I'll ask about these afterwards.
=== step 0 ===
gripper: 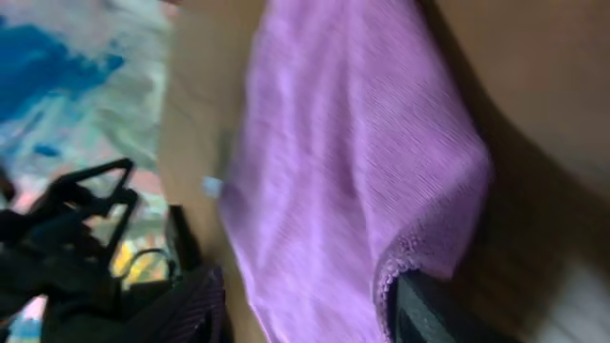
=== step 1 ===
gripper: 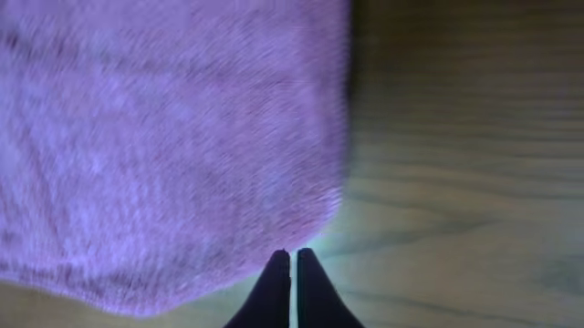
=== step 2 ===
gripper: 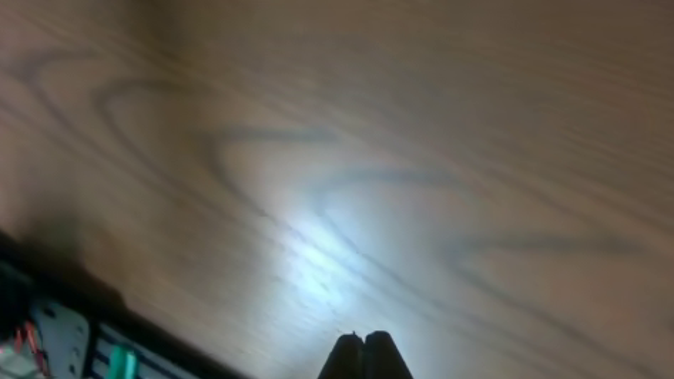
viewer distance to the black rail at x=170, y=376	0.37 m
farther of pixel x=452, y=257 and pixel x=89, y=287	Pixel x=89, y=287
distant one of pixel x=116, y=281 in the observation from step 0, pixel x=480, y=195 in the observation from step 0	Pixel x=116, y=281 in the observation from step 0
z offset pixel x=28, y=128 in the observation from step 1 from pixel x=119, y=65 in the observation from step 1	0.02 m
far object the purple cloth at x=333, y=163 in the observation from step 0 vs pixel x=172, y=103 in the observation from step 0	Pixel x=172, y=103 in the observation from step 0
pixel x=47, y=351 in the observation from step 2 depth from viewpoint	0.40 m
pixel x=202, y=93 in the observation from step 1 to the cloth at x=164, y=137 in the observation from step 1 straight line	0.03 m
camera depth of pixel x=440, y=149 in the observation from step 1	0.14 m
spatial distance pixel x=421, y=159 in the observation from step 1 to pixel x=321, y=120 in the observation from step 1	0.05 m
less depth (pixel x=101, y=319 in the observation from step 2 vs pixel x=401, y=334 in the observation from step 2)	Pixel x=401, y=334 in the observation from step 2
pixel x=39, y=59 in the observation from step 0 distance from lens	0.88 m
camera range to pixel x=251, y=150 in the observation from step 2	0.34 m
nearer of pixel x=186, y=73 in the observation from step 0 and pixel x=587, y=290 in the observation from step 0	Pixel x=587, y=290 in the observation from step 0
